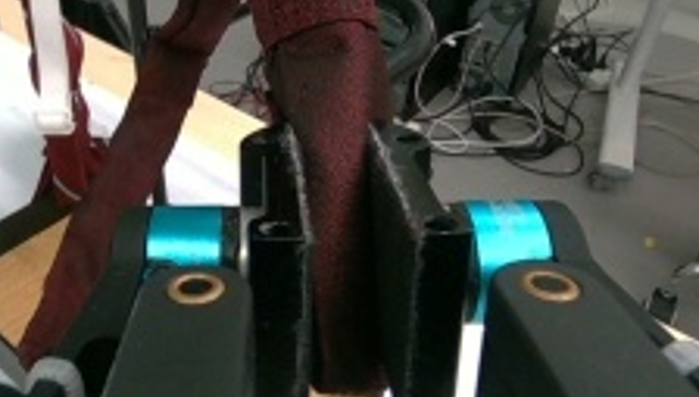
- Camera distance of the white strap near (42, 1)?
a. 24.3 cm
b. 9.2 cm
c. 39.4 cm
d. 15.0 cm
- a.
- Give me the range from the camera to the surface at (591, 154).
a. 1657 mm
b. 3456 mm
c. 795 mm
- a.
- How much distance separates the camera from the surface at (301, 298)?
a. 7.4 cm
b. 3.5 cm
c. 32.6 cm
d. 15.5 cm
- a.
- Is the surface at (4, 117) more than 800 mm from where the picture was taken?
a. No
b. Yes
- a.
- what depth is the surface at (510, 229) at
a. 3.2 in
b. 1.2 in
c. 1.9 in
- a.
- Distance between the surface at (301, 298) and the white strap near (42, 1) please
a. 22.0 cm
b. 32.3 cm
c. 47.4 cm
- a.
